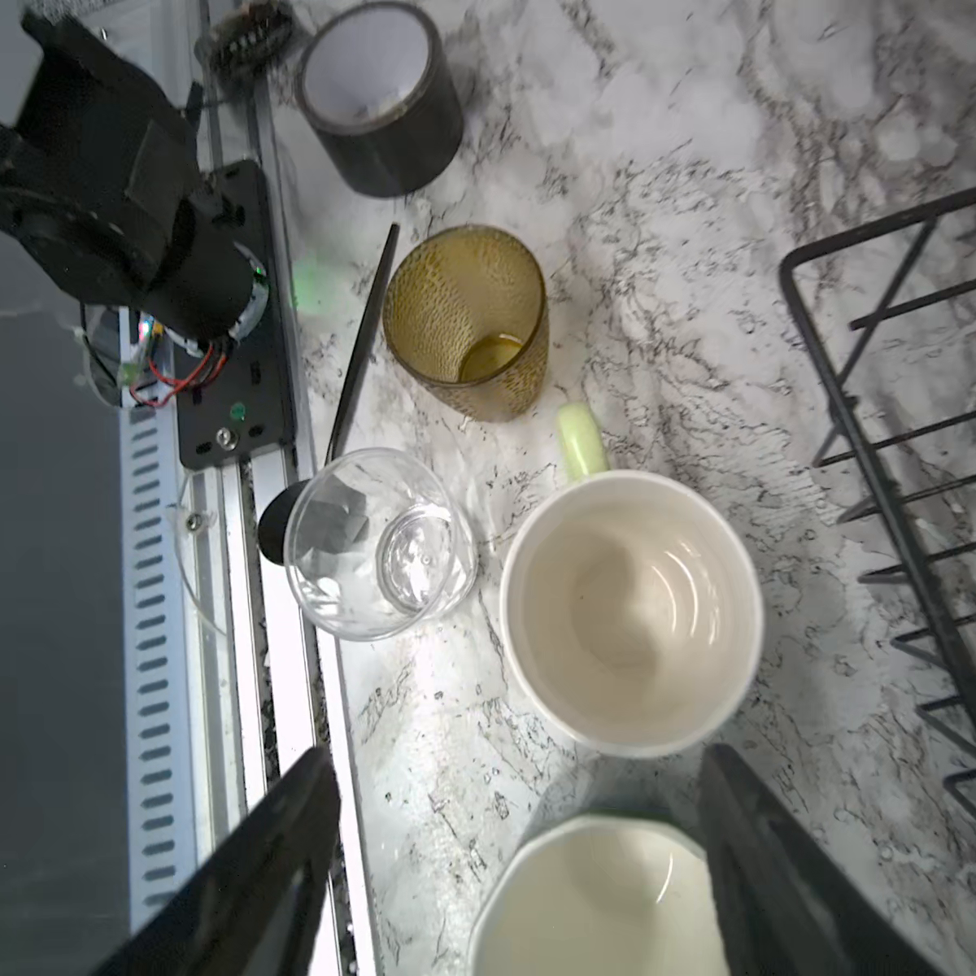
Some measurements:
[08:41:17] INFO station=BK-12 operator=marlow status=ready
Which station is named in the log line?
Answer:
BK-12
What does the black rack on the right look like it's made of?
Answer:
Metal wire, coated black
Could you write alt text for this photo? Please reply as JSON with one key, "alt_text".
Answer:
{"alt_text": "Top-down view of cups, a roll of tape and a black wire rack on a marble-patterned surface beside a metal rail and electronics"}
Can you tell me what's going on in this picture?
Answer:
A camera looks down past dark gripper fingers at a marble-patterned surface holding cups, a roll of tape, a long black utensil and a wire rack, with some electronic equipment along the left side.
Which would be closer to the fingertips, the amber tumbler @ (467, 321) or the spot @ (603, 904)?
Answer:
spot @ (603, 904)
